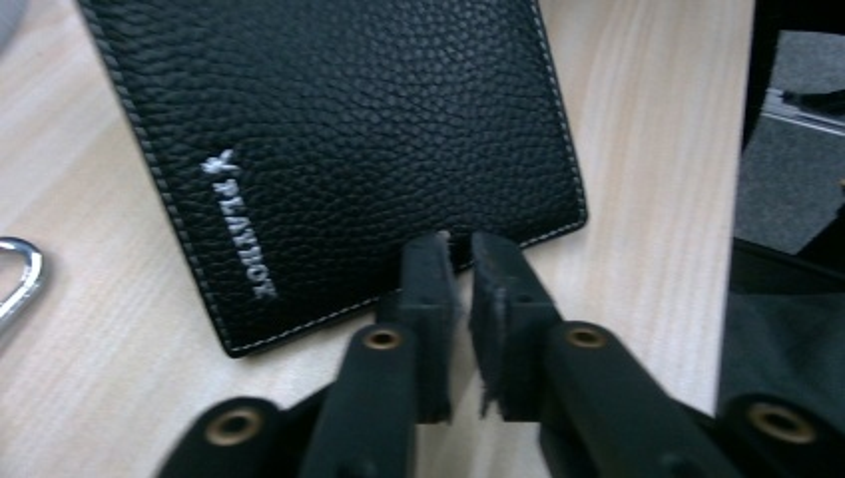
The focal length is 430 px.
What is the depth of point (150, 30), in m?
0.094
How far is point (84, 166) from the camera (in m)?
0.132
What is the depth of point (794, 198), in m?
0.839
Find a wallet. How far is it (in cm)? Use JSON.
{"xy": [339, 150], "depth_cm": 10.5}
